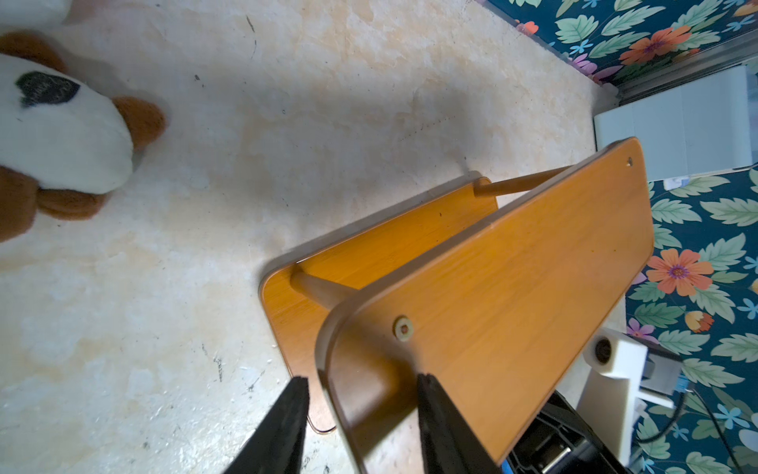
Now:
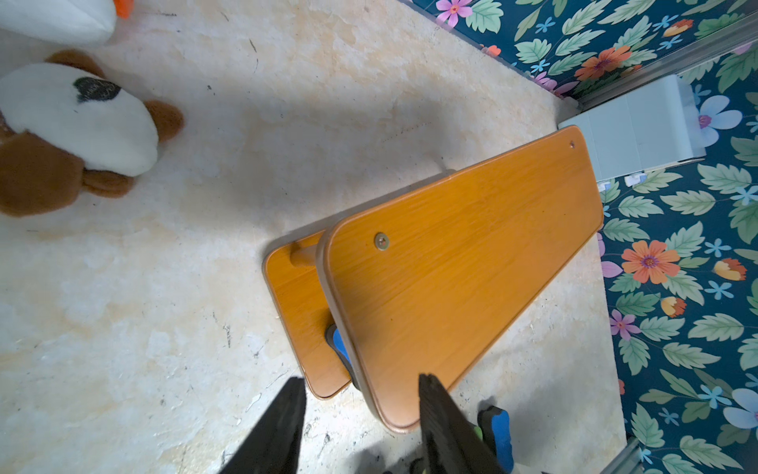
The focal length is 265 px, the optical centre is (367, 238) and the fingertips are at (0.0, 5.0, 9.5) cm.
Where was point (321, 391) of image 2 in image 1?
[321, 425]
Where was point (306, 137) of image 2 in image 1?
[312, 137]
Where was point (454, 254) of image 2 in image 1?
[491, 325]
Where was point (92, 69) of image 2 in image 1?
[47, 58]
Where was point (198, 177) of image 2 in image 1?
[184, 189]
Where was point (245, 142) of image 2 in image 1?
[240, 144]
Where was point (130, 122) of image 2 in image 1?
[93, 129]
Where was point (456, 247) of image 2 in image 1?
[493, 316]
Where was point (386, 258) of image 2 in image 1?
[408, 348]
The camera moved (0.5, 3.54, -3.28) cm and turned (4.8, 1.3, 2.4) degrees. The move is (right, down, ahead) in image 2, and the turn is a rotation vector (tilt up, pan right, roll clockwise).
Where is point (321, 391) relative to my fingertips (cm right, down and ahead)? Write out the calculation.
In image 1: (321, 425)
Lens distortion: small
Corrected for the turn = (321, 425) rotated by (-4.8, -1.3, -2.4) degrees = (320, 463)
Disparity in y = 463 − 391 = 72 px
Pixels from centre = 463 − 238 = 225 px
Depth = (focal length × move down − pixels from centre × move ahead) ÷ disparity = (265 × 3.54 − 225 × (-3.28)) ÷ 72 = (938.1 − (-738)) ÷ 72 = 1676.1 ÷ 72 = 23.3 cm
Right of the camera ≈ -3.9 cm
Down from the camera ≈ 12.6 cm
From the fingertips = (right, down, depth) − fingertips = (-3.9, 12.6, 23.3) − (0.0, 5.0, 9.5) = (-3.9, 7.6, 13.8) cm
Is that point where the fingertips would close? no
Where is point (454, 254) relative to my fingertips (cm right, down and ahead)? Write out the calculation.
In image 1: (491, 325)
Lens distortion: small
Corrected for the turn = (491, 325) rotated by (-4.8, -1.3, -2.4) degrees = (491, 344)
Disparity in y = 344 − 254 = 90 px
Pixels from centre = 344 − 238 = 106 px
Depth = (focal length × move down − pixels from centre × move ahead) ÷ disparity = (265 × 3.54 − 106 × (-3.28)) ÷ 90 = (938.1 − (-347.68)) ÷ 90 = 1285.78 ÷ 90 = 14.3 cm
Right of the camera = (x − centre x) × depth ÷ focal length = (454 − 367) × 14.3 ÷ 265 = 4.7 cm
Down from the camera = (y − centre y) × depth ÷ focal length = (254 − 238) × 14.3 ÷ 265 = 0.9 cm
From the fingertips = (right, down, depth) − fingertips = (4.7, 0.9, 14.3) − (0.0, 5.0, 9.5) = (4.7, -4.1, 4.8) cm
Is that point where the fingertips would close? no
